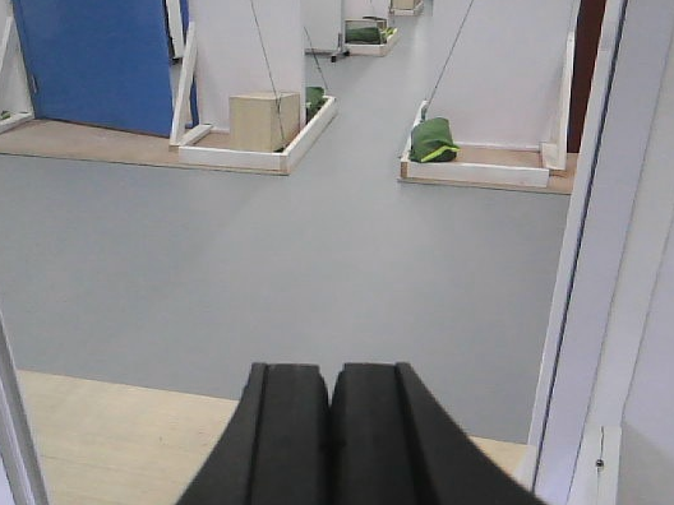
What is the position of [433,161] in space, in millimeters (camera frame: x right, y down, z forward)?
(431, -408, 2816)

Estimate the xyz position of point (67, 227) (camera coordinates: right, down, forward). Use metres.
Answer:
(-1.024, -0.095, 2.400)

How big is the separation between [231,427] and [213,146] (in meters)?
3.23

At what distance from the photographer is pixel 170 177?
2885 mm

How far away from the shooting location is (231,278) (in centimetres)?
203.6

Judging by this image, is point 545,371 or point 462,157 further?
point 462,157

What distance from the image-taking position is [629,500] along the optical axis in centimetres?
60.6

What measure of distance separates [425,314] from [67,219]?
147.3 cm

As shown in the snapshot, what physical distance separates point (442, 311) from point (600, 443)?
1295mm

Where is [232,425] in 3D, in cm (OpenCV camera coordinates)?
(-1.6, 2.6, 9.7)

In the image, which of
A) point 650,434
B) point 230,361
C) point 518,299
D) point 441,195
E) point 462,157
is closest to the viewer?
point 650,434

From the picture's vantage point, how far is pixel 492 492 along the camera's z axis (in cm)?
7.5

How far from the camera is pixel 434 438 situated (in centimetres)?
8.7

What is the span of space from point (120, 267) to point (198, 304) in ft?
1.26

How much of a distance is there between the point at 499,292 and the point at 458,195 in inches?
31.74

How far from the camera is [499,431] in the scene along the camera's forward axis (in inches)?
56.59

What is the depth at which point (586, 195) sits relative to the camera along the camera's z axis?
0.50 metres

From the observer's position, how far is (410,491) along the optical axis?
3.20 inches

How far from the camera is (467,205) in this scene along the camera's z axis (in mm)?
2596

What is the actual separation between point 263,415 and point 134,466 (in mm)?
1328

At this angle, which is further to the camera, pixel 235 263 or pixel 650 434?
pixel 235 263

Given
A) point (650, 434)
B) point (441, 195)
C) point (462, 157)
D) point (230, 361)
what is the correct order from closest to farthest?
point (650, 434) < point (230, 361) < point (441, 195) < point (462, 157)

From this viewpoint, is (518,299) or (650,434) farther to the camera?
(518,299)
